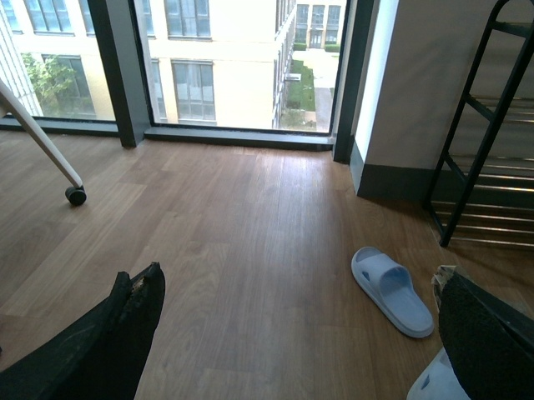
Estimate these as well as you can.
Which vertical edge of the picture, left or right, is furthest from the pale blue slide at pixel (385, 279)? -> left
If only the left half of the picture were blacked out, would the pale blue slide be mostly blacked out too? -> no
